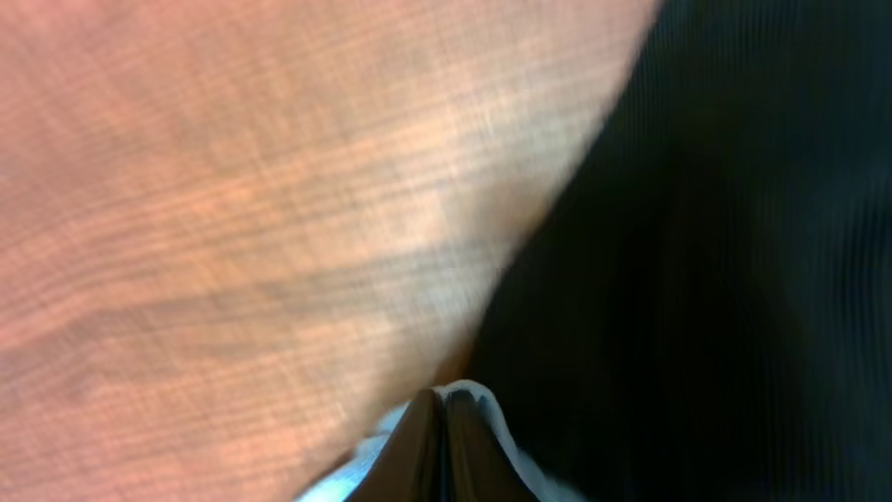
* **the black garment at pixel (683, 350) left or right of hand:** right
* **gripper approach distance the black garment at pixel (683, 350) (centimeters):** 0.8
